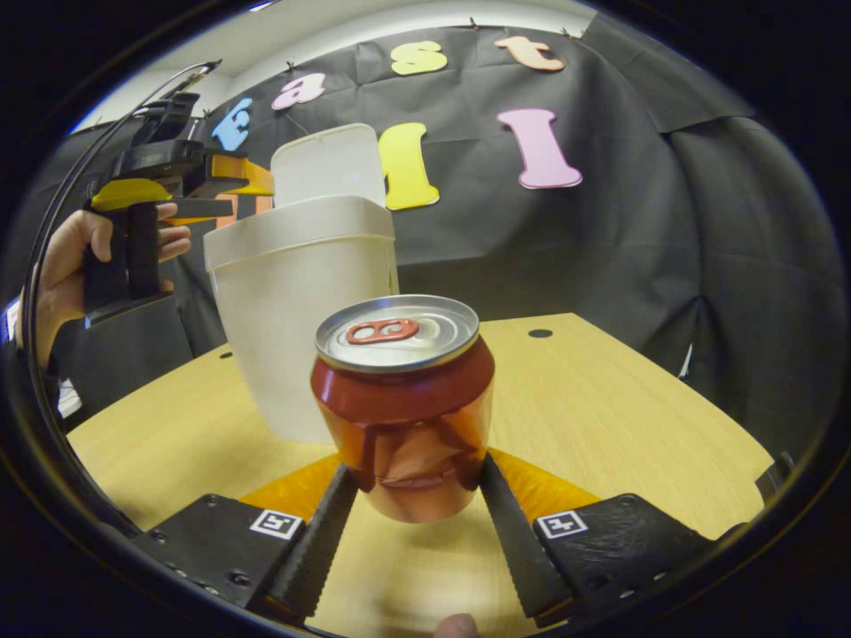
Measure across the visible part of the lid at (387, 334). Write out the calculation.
Actual size ≈ 5.4 cm
Opposite edges: (315, 339), (478, 328)
Size in pixels = sqrt((478 - 315)^2 + (339 - 328)^2) = 163 px
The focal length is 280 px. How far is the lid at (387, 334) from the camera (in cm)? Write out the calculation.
Depth = focal length * actual size / size in pixels = 280 * 5.4 / 163 = 9.3 cm
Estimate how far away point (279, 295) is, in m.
0.248
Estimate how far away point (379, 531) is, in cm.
17.8
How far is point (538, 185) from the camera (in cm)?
56.0
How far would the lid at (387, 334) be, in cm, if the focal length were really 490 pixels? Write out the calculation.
Depth = focal length * actual size / size in pixels = 490 * 5.4 / 163 = 16.2 cm
